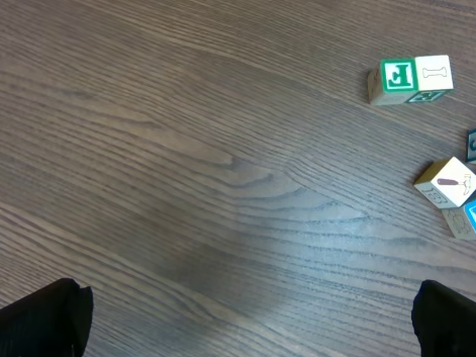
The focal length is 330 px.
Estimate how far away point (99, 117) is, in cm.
30.6
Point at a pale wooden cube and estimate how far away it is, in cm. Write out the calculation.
Pixel: (448, 182)
Edge pixels: (431, 201), (464, 165)
Apparent size = sqrt((464 - 431)**2 + (201 - 165)**2) = 49 px
True size ~ 3.8 cm
Distance from the camera = focal length * true size / apparent size = 330 * 3.8 / 49 = 25.6 cm
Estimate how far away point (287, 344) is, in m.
0.278
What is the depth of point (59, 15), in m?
0.321
